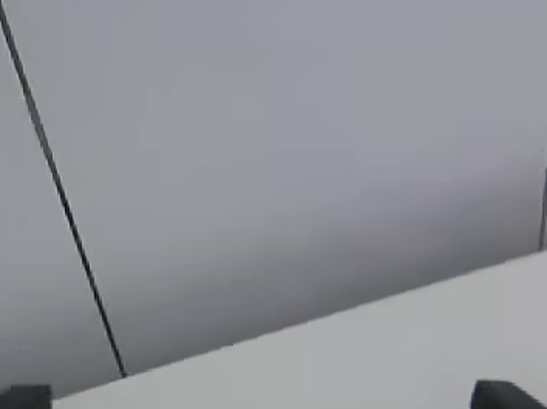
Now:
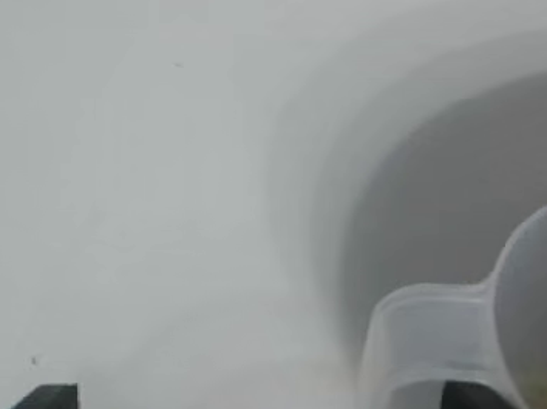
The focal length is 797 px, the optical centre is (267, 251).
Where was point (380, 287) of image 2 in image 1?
out of view
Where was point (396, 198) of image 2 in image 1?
out of view
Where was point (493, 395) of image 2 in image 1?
on the gripper
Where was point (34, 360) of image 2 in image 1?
out of view
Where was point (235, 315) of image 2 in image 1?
out of view
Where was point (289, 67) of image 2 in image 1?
out of view
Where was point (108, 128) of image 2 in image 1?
out of view
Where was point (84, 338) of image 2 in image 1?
out of view
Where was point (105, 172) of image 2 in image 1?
out of view
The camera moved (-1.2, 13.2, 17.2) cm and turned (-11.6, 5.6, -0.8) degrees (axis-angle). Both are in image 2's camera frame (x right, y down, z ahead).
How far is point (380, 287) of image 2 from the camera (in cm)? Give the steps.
In image 1: out of view, so can't triangulate
Depth by eye ≈ 23.4 cm
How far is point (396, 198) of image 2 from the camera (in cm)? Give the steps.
In image 1: out of view, so can't triangulate
Depth by eye ≈ 26.0 cm
